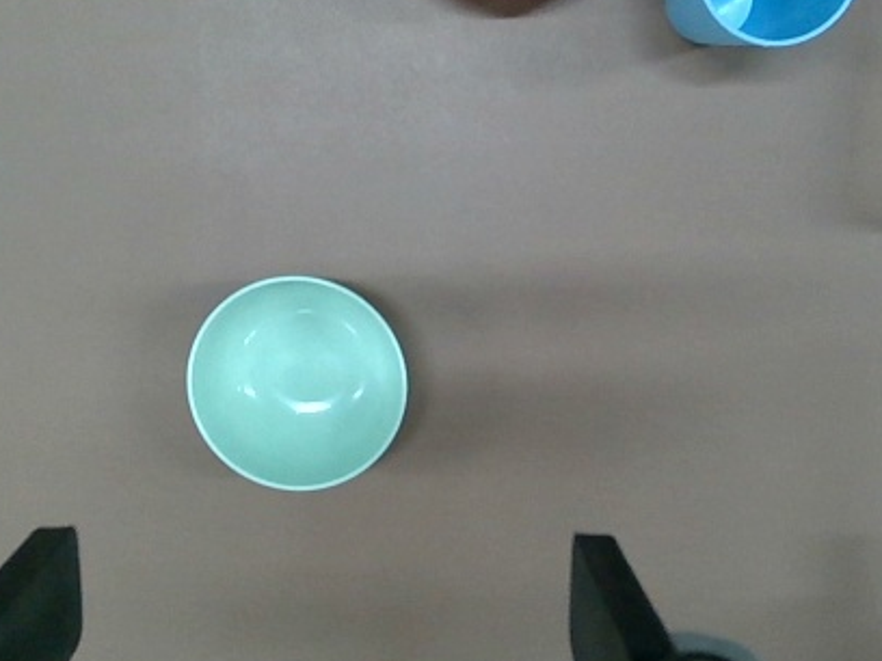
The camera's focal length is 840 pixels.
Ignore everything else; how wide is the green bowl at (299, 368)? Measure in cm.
roughly 13 cm

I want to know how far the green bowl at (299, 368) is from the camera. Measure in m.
roughly 0.56 m

